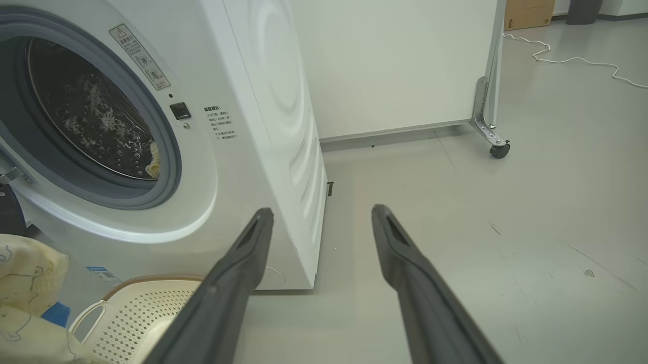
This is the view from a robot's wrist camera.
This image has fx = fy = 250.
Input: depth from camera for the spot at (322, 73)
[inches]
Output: Maybe 34.4 inches.
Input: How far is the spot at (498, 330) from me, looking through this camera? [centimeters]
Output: 46.6 centimeters, roughly.
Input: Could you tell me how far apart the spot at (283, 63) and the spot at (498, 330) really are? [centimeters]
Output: ~66.5 centimeters
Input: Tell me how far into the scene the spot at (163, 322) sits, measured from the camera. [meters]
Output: About 0.589 meters.
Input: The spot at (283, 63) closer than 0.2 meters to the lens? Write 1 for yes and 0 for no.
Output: 0
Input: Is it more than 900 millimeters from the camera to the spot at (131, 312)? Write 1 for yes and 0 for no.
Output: 0
